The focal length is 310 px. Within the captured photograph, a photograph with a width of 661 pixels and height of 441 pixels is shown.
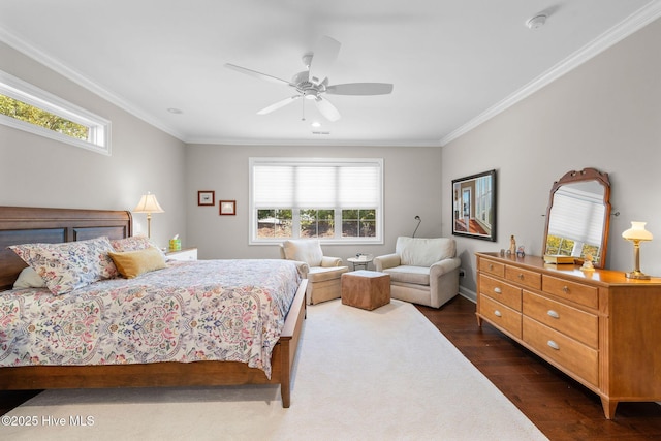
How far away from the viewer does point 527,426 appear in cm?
193

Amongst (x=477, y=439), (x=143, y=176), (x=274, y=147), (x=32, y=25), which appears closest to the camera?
(x=477, y=439)

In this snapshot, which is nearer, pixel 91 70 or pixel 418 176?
pixel 91 70

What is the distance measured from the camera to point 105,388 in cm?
236

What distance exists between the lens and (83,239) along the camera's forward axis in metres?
3.13

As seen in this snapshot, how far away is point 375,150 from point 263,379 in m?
4.53

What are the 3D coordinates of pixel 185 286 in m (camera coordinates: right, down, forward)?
(-1.04, 0.47, 2.23)

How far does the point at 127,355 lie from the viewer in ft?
6.91

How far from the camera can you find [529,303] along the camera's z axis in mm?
2697

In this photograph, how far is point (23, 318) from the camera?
6.67ft

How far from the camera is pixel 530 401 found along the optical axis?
219 cm

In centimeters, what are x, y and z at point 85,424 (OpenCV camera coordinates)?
(-156, 130, 198)

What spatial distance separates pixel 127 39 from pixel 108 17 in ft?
0.94

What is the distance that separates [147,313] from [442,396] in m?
2.15

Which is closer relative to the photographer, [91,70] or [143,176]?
[91,70]

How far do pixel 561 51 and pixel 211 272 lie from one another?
361 centimetres

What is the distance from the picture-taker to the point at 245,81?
3.26m

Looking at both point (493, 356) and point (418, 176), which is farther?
point (418, 176)

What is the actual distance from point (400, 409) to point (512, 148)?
10.6 ft

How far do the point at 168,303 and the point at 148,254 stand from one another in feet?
3.48

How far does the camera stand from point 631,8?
2148 mm

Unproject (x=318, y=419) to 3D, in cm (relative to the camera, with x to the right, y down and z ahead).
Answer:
(-8, 128, 200)

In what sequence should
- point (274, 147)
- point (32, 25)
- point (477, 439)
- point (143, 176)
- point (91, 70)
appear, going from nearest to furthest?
point (477, 439)
point (32, 25)
point (91, 70)
point (143, 176)
point (274, 147)
